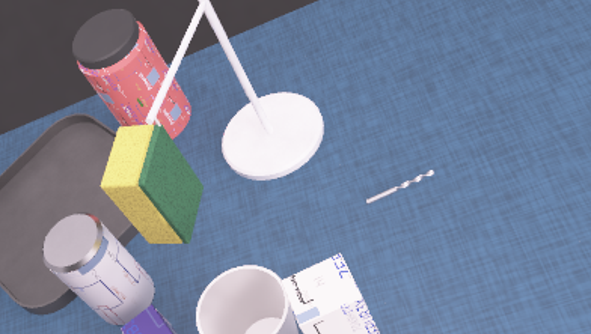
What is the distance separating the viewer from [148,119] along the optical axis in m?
0.612

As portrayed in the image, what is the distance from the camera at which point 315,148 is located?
2.803 ft

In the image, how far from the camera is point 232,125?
899 millimetres

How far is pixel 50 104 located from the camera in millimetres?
2170

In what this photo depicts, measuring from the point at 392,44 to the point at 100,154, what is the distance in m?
0.362

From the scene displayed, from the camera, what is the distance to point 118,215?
0.885 meters

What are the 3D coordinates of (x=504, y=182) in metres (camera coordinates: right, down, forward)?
(0.190, 0.016, 0.772)

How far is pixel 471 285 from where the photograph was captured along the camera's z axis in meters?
0.719

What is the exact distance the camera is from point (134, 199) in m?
0.617

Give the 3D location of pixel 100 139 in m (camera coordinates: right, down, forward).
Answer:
(-0.240, -0.036, 0.969)

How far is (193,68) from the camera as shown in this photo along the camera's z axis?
0.996 metres

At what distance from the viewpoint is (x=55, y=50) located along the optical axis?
2.308m

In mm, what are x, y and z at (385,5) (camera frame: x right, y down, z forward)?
(100, -184, 958)
